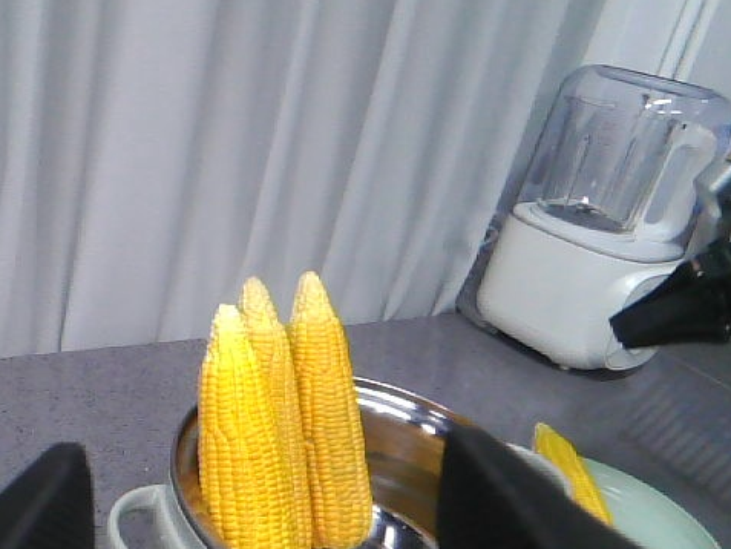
- the corn at pixel (321, 351) horizontal side vs hand: Right
- the corn at pixel (321, 351) forward offset from the gripper tips along the approach axis: 13 inches
